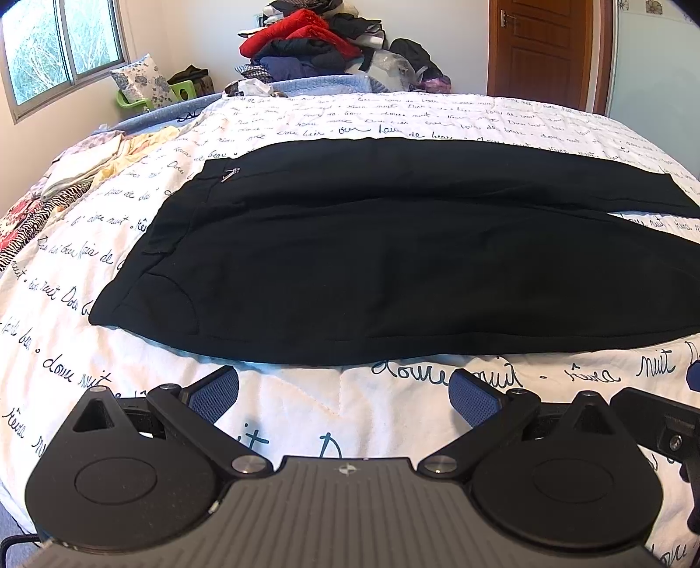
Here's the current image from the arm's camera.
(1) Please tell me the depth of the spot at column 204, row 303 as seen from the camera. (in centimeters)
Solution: approx. 22.3 cm
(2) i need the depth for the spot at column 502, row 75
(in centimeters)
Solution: approx. 180.3 cm
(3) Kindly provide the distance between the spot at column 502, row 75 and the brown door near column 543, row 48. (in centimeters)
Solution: approx. 44.1 cm
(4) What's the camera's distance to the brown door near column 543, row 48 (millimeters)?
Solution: approx. 1557 mm
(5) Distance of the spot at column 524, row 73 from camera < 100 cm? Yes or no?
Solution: no
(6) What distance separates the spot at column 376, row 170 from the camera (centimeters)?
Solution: approx. 29.9 cm
